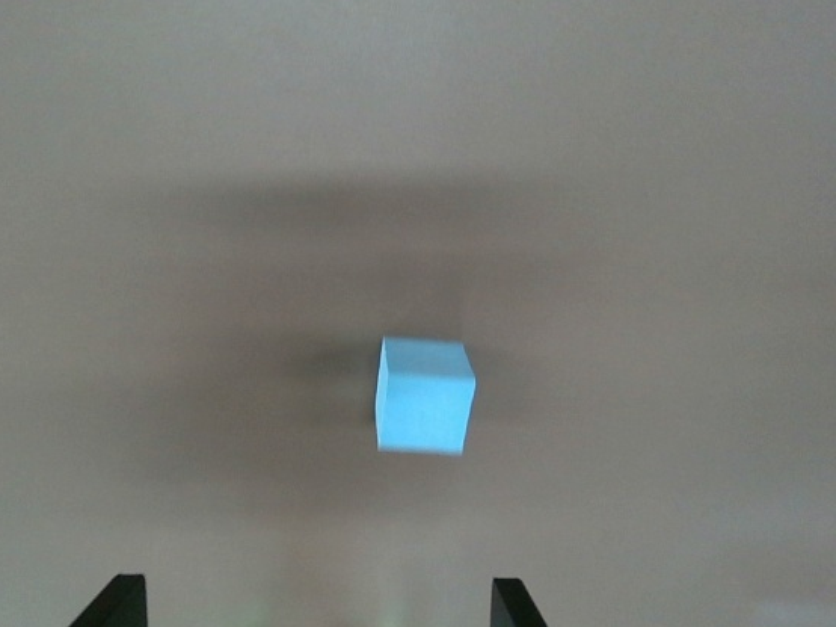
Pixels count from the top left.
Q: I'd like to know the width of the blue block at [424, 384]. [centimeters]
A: 6.4
